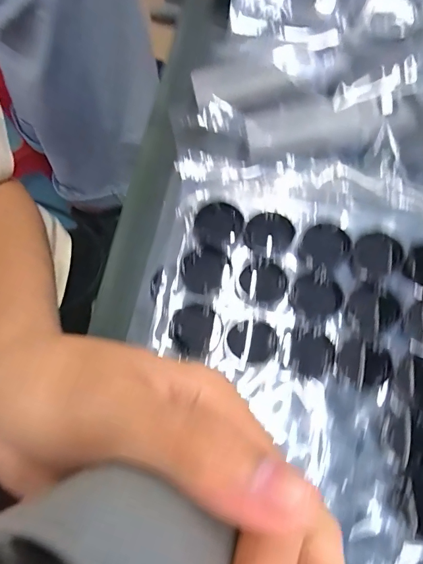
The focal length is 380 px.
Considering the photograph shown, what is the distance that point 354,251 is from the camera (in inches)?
9.06

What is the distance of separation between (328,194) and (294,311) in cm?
8.5

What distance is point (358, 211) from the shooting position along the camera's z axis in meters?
0.240

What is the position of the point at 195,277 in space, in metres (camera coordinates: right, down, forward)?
(-0.010, -0.003, 0.228)

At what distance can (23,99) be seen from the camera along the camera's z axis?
53.1cm

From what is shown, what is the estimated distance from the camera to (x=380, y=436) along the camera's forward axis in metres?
0.202

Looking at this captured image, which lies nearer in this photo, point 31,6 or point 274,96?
point 274,96

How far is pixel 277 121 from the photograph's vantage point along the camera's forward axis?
0.848 feet

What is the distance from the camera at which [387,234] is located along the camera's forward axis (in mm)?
232

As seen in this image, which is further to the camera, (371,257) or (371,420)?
(371,257)

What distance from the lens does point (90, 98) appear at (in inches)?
22.08

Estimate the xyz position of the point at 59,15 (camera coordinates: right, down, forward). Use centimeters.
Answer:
(-16.1, -28.2, 40.3)

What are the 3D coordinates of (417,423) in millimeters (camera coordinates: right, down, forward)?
(110, 76, 203)

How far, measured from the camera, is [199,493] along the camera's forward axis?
0.087 metres

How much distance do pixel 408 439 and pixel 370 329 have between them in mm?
60

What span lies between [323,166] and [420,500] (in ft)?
0.667

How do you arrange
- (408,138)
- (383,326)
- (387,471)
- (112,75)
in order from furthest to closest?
(112,75)
(408,138)
(383,326)
(387,471)

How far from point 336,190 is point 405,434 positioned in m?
0.151

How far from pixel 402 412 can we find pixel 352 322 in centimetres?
5.4

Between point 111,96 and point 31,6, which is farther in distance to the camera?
point 111,96

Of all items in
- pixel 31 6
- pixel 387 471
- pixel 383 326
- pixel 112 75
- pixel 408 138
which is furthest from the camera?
pixel 112 75

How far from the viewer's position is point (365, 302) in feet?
0.732

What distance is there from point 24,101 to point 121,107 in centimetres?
13.4
